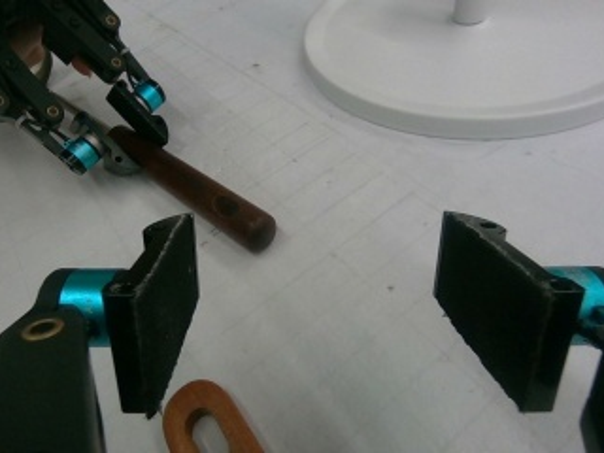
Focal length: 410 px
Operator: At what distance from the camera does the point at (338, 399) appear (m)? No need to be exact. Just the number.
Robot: 0.14
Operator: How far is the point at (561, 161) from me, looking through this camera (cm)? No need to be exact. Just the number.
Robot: 19
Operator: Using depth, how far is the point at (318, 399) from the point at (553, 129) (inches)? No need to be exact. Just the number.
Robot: 7
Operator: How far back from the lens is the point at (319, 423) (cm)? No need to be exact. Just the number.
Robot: 14
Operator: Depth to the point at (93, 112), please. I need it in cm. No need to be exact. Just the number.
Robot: 28
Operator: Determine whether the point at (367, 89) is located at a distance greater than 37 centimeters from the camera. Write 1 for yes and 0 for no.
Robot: 0
